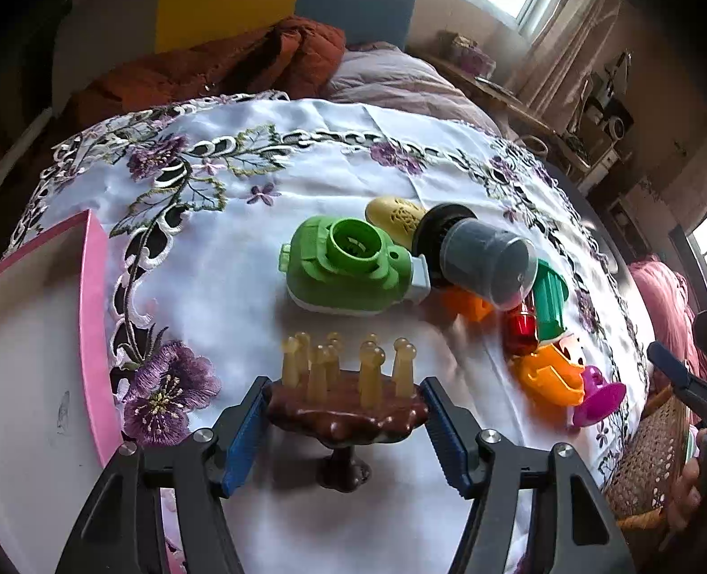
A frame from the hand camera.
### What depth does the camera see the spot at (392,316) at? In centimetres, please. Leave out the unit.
16.3

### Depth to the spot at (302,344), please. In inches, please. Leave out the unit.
3.9

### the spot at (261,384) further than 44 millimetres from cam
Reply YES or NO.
YES

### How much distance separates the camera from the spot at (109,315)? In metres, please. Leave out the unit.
0.112

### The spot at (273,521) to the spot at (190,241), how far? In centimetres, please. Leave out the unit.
16.1

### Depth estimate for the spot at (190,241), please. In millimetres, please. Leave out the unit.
147

